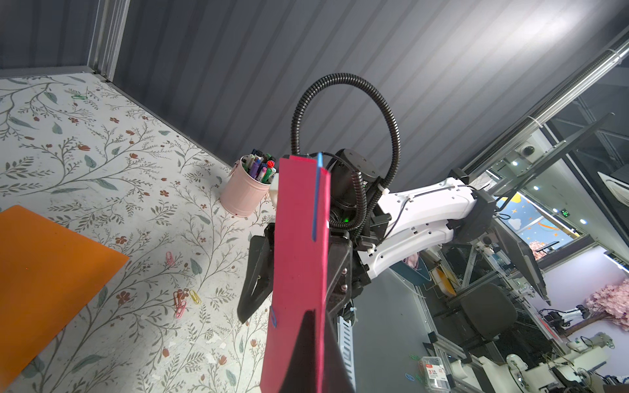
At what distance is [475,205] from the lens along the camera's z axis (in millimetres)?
412

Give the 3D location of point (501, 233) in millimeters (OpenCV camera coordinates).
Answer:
(603, 111, 710)

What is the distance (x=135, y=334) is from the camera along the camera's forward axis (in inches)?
11.50

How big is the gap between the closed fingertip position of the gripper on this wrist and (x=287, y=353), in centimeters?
2.9

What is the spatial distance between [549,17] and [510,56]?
9.4 centimetres

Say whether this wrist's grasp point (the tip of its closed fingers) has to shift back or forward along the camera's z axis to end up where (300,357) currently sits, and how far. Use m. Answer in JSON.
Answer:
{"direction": "back", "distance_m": 0.027}

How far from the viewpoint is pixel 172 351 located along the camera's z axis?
1.001ft

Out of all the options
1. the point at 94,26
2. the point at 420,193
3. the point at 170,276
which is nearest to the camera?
the point at 170,276

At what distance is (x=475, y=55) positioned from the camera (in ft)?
1.846

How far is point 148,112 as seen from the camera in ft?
1.957

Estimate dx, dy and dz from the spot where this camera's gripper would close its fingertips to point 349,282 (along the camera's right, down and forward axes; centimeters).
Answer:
(3.8, 3.6, 14.0)

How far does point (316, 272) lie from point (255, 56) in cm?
63.8

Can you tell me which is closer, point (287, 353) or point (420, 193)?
point (287, 353)

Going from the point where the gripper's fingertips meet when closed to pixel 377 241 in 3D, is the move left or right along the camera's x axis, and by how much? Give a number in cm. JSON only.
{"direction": "right", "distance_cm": 10.2}

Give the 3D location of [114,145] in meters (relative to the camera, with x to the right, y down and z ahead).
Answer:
(-0.416, -0.098, 0.457)

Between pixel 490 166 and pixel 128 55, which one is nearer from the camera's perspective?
pixel 128 55

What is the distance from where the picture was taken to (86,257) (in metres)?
0.311

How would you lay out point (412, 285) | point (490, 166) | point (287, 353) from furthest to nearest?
1. point (412, 285)
2. point (490, 166)
3. point (287, 353)

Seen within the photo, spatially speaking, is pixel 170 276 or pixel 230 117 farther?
pixel 230 117

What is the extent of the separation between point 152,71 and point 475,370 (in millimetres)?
1394

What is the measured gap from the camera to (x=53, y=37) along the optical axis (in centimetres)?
47.7

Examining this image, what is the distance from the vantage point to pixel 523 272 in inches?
25.64

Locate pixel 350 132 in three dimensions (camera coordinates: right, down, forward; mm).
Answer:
(109, -180, 668)

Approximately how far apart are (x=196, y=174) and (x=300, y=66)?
0.378m

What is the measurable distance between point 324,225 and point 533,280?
2.647 feet

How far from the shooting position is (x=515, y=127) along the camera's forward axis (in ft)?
2.070

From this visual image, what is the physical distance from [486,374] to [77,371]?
1.115m
